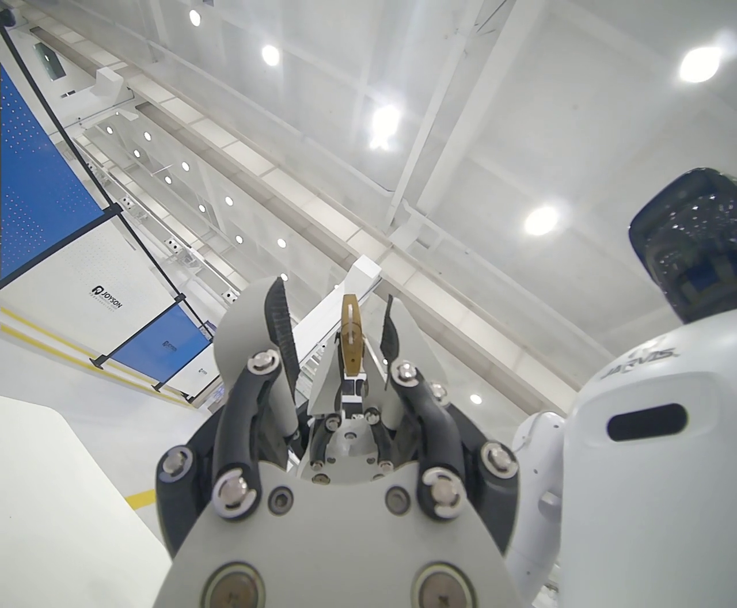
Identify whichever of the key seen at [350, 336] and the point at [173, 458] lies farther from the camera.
the key seen at [350, 336]
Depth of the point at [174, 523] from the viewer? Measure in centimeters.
6.4 centimeters
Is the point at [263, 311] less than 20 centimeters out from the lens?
yep
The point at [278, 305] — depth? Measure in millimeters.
118 millimeters
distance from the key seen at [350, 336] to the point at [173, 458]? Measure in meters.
0.100 meters
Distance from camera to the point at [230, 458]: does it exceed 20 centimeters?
nope
